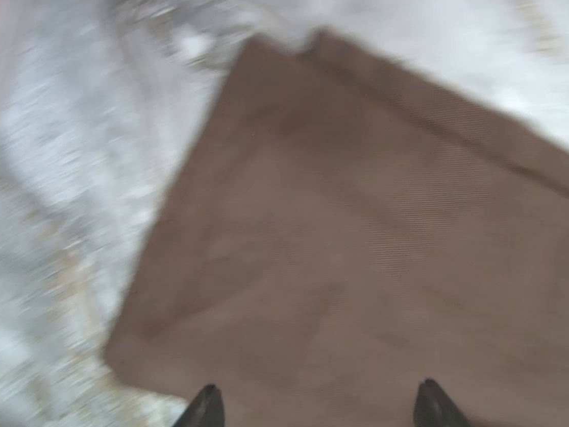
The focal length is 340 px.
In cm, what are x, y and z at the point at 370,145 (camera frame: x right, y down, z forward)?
(5.4, -3.9, 21.0)

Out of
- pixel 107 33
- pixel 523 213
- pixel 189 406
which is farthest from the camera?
pixel 107 33

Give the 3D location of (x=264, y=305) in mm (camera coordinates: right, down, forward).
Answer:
(-12, 55, 223)

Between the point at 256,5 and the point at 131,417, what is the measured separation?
25.9 cm

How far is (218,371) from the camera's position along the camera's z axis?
0.753 feet

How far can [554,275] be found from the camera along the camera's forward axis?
0.657 feet

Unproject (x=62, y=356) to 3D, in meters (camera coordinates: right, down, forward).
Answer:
(-0.143, 0.087, 0.241)

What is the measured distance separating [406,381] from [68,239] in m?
0.233

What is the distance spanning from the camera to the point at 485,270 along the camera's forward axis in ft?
0.674

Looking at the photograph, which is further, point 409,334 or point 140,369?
point 140,369

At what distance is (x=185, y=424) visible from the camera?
0.081m

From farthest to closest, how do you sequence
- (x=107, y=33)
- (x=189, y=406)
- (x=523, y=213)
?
(x=107, y=33), (x=523, y=213), (x=189, y=406)

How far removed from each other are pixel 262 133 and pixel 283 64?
0.139 feet

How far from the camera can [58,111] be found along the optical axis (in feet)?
0.760

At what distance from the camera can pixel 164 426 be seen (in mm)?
236

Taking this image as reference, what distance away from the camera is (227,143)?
0.723ft

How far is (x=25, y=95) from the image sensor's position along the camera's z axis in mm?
234

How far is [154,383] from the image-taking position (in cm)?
23.5

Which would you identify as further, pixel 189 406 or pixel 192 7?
pixel 192 7

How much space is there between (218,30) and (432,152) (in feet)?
0.497

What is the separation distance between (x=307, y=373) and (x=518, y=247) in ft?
0.503

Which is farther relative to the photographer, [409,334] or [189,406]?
[409,334]

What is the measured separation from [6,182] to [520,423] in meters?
0.359
